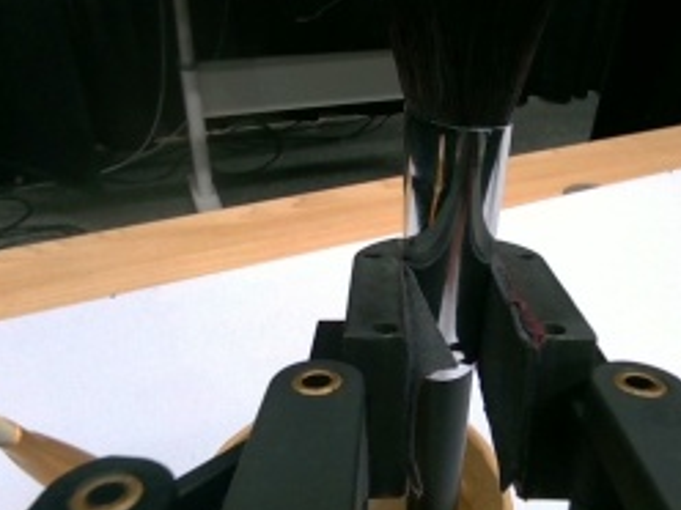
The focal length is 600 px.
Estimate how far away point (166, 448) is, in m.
0.238
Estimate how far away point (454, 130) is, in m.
0.082
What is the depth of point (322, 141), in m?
2.052
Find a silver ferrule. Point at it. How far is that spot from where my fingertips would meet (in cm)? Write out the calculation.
Where the fingertips would meet: pixel (436, 303), depth ≈ 11.4 cm
Silver ferrule: pixel (454, 157), depth ≈ 8.4 cm
Forward = object depth − fingertip depth = 8.4 − 11.4 = -3.0 cm
Right of the fingertips ≈ 0.0 cm
Down from the fingertips ≈ -2.3 cm
Total distance = √(forward² + right² + down²) = √((-3.0)² + 0.0² + (-2.3)²) = 3.8 cm
